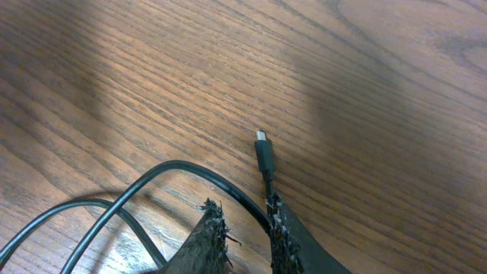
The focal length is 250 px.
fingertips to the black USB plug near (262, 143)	8 centimeters
